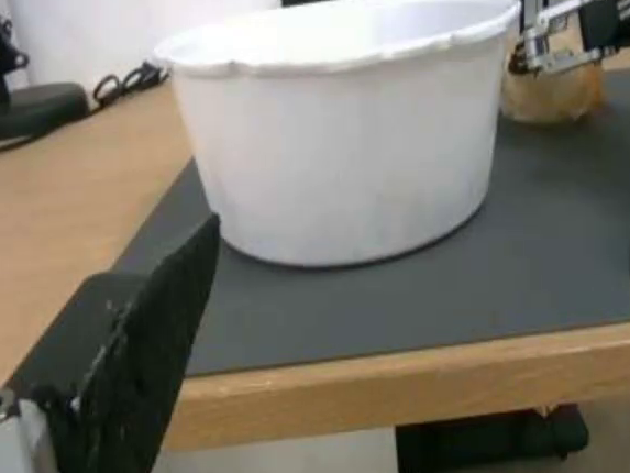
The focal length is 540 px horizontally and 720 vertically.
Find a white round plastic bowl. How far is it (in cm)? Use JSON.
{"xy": [340, 117], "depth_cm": 27.5}
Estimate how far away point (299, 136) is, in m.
0.280
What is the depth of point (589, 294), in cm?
28.2
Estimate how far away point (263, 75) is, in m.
0.267
